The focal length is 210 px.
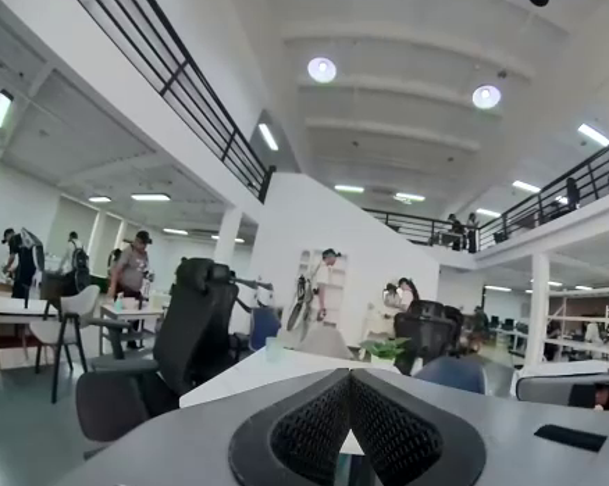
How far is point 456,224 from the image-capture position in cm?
504.7

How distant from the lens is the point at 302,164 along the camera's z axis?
6.563 m

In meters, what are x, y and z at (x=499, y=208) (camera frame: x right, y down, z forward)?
(7.268, -1.528, 5.918)

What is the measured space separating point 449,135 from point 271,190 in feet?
16.518

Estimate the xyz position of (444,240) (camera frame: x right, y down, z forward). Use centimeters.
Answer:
(399.7, -13.8, 524.5)

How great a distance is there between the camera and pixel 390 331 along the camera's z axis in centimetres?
316.4

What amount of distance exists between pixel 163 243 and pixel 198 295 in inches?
277.59

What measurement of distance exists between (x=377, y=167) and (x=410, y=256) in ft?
13.894

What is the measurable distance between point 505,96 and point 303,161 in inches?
227.34

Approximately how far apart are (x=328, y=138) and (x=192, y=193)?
439.4 centimetres

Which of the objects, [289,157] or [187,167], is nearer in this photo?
[187,167]

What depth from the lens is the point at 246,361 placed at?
78.1cm

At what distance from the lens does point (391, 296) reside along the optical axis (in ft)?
11.906

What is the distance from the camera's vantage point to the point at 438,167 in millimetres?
5838

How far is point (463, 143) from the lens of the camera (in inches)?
186.86

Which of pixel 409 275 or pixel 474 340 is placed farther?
pixel 474 340

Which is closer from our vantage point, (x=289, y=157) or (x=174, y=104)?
(x=174, y=104)

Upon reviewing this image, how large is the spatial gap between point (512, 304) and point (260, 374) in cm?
952.8

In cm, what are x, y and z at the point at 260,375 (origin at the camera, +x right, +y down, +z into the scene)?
(-17.1, 46.6, 66.9)

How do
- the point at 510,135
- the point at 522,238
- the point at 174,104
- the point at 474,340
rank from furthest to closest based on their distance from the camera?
the point at 474,340 > the point at 510,135 > the point at 522,238 > the point at 174,104

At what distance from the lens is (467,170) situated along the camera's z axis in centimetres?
540.1

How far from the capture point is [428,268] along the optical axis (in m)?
3.691

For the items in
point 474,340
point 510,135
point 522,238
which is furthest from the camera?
point 474,340
